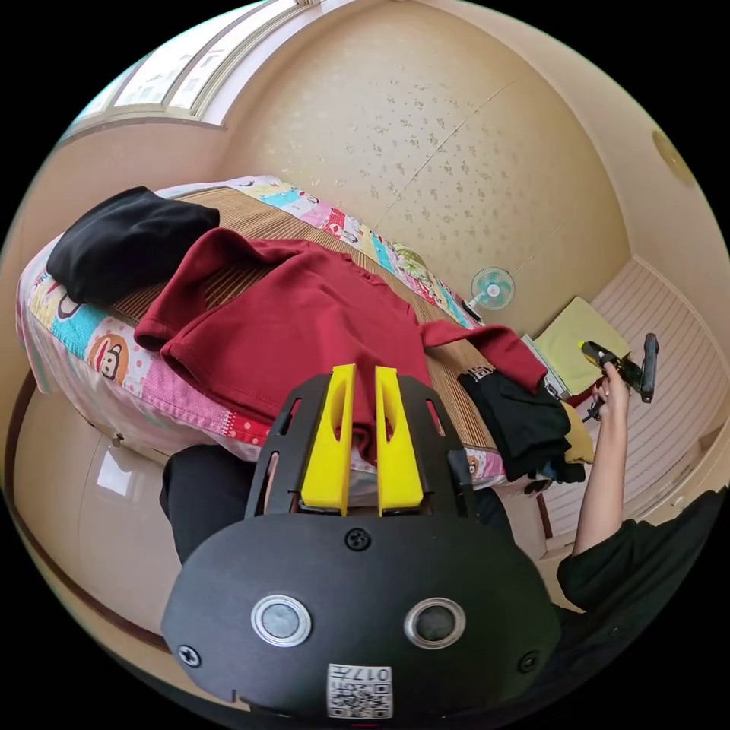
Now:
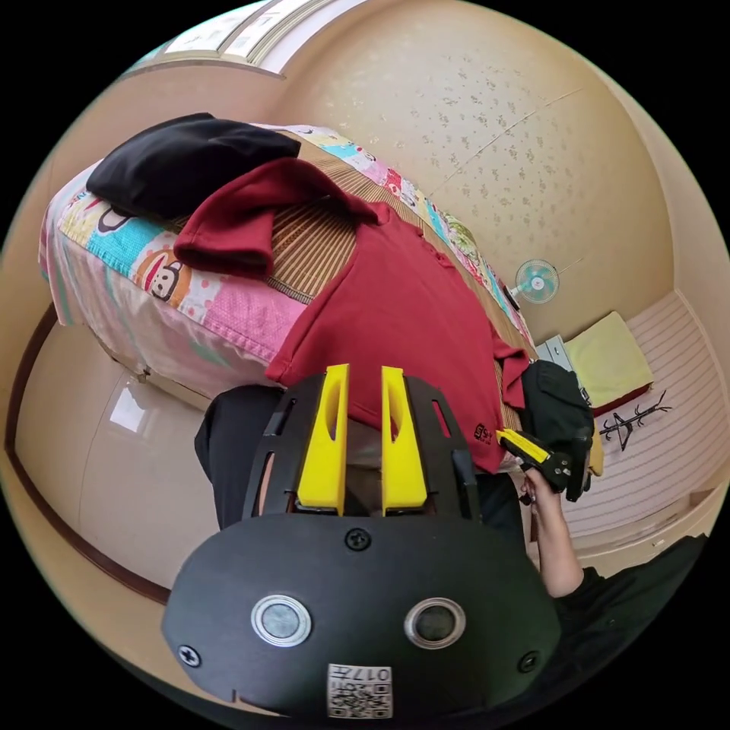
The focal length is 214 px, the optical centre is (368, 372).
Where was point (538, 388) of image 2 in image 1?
[502, 397]
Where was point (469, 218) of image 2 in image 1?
[416, 242]
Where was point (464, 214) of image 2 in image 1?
[411, 239]
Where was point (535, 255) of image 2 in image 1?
[486, 264]
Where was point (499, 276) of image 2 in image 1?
[455, 292]
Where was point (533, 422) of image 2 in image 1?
[502, 432]
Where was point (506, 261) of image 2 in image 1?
[459, 276]
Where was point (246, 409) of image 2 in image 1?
[192, 468]
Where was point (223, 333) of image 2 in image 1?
[157, 404]
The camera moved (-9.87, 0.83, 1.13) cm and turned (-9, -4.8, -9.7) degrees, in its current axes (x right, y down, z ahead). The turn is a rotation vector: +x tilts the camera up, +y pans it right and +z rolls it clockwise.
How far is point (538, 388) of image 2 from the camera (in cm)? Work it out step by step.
Match in image 1: (502, 397)
Lens distortion: too large to triangulate
Depth by eye ~ 58.7 cm
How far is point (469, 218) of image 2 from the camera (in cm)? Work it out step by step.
Match in image 1: (416, 242)
Lens distortion: too large to triangulate
Depth by eye ~ 148.3 cm
